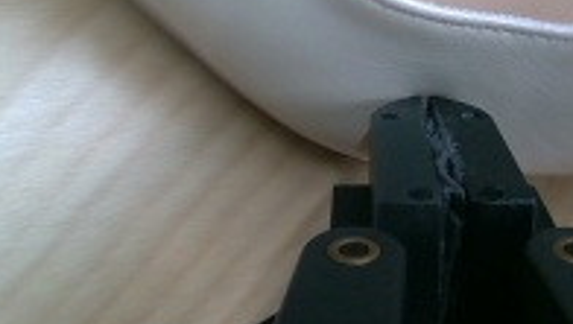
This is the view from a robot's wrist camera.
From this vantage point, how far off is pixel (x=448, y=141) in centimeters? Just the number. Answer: 8.4
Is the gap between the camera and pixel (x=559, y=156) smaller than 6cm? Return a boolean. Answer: False
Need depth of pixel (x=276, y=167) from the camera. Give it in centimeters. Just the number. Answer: 11.9
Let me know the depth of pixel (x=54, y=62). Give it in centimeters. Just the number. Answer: 11.1
